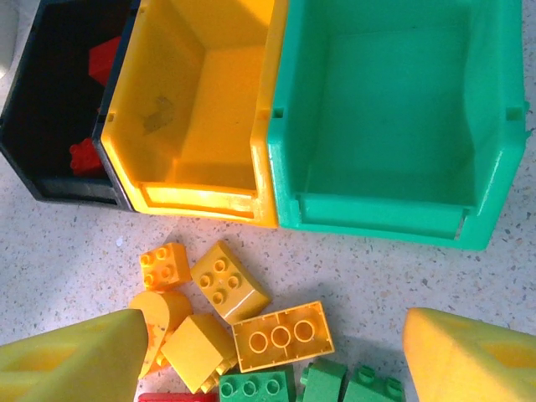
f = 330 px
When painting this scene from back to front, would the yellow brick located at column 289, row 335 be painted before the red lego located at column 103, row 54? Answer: No
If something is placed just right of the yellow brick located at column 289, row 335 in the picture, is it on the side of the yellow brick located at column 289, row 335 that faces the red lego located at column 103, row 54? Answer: No
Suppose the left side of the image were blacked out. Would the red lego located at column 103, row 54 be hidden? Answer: Yes
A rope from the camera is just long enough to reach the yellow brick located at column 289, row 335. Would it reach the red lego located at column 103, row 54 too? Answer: No
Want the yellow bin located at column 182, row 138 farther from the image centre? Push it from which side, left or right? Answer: Right
